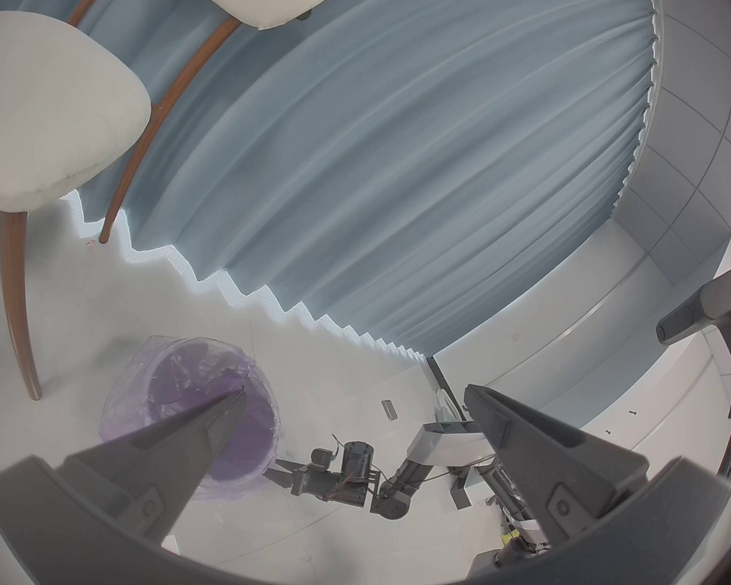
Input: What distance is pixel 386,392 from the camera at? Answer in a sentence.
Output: The range from the camera to pixel 386,392 is 1.328m.
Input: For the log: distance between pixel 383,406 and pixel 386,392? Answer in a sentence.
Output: The distance from pixel 383,406 to pixel 386,392 is 0.125m.
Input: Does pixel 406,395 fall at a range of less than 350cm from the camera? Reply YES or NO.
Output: YES
